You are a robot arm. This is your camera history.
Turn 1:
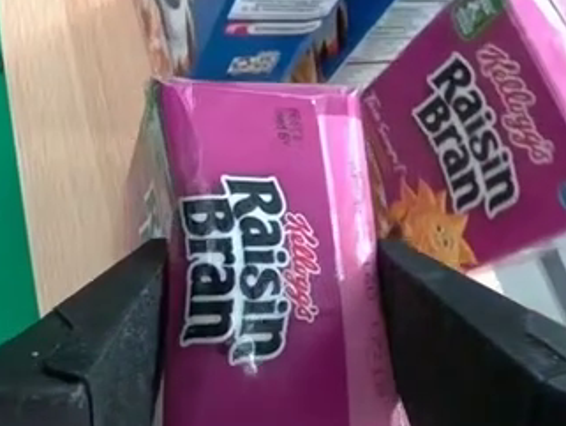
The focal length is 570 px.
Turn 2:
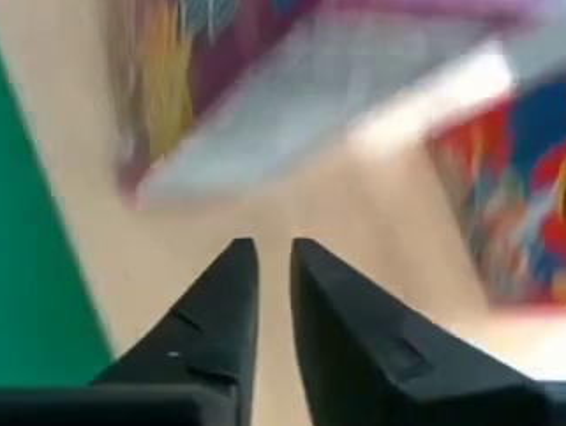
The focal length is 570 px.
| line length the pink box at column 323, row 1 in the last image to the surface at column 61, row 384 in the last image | 26.9 centimeters. |
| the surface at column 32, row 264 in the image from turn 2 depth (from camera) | 28.9 centimeters. |
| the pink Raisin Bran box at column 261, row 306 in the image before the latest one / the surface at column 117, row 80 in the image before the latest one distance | 17.1 centimeters. |
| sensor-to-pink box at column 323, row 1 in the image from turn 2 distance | 7.0 centimeters. |
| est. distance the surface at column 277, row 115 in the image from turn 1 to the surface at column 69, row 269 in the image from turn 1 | 13.2 centimeters. |
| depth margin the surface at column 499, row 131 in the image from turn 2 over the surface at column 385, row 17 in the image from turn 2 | 11.9 centimeters. |
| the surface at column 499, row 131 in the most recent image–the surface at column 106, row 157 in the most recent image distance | 12.7 centimeters. |
